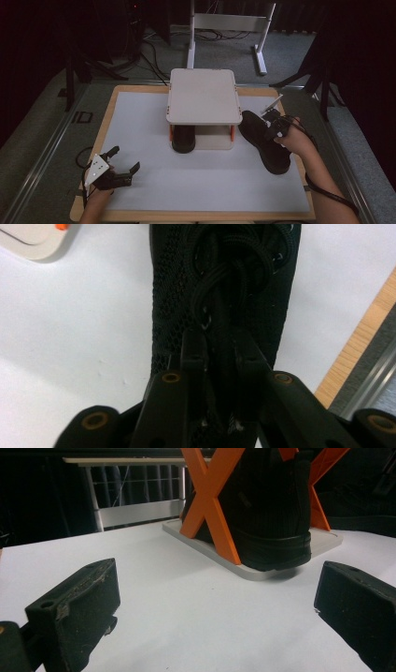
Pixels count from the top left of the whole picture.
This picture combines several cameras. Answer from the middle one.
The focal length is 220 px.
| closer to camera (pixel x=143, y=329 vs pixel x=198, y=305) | pixel x=198, y=305 |
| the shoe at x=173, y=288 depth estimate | 12cm |
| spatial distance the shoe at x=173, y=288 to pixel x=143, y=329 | 7cm |
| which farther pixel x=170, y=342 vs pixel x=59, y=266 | pixel x=59, y=266 |
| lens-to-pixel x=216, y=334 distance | 9cm |
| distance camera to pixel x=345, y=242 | 18cm |
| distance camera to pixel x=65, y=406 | 17cm |
